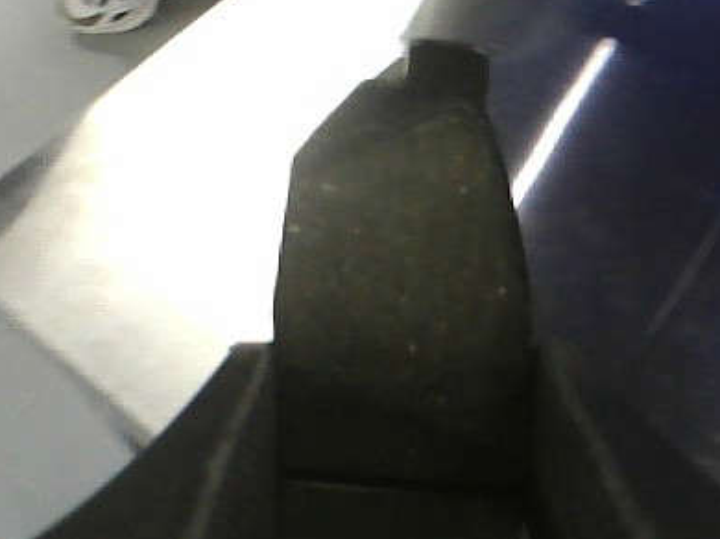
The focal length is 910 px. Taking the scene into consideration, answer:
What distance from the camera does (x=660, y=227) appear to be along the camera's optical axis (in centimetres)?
51.2

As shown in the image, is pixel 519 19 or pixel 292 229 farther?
pixel 519 19

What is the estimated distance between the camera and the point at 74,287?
0.513m

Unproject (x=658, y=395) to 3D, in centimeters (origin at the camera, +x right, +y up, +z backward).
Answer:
(15.0, -6.4, -46.2)

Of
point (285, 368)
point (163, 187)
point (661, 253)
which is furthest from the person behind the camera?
point (163, 187)

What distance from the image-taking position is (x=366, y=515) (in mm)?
115

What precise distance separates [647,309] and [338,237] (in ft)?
1.325

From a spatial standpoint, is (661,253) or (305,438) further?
(661,253)

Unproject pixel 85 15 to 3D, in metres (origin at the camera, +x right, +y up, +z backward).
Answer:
(-0.493, 0.458, -1.630)

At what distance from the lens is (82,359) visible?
0.491 m

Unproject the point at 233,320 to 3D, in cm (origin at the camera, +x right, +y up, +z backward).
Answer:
(-6.8, -2.7, -49.6)

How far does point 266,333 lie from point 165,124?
0.171 metres

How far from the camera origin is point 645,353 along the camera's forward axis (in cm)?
47.4

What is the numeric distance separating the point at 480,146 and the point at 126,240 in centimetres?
43.5

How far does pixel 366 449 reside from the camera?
11.3 cm

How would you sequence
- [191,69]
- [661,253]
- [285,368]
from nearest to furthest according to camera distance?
[285,368]
[661,253]
[191,69]

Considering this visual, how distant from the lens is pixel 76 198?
1.781ft

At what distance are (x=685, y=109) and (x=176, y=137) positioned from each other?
318 mm

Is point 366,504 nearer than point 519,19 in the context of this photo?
Yes

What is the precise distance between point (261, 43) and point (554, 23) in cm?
19.8

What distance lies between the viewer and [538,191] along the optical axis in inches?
20.87

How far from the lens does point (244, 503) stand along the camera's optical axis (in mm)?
94
